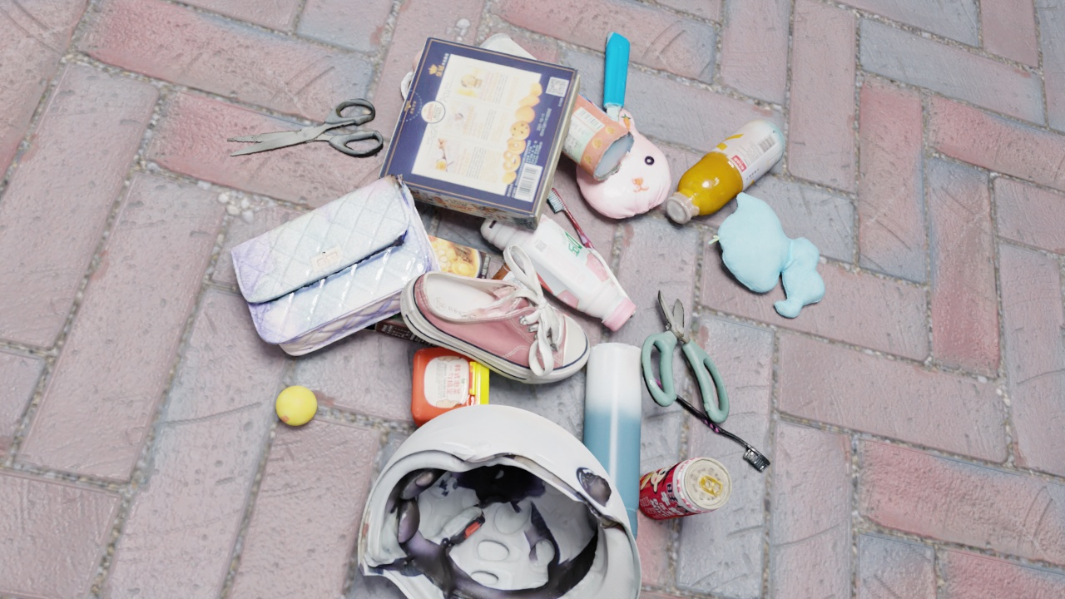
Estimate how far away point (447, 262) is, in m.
0.820
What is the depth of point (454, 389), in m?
0.760
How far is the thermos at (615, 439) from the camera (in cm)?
82.7
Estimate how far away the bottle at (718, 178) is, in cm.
97.8
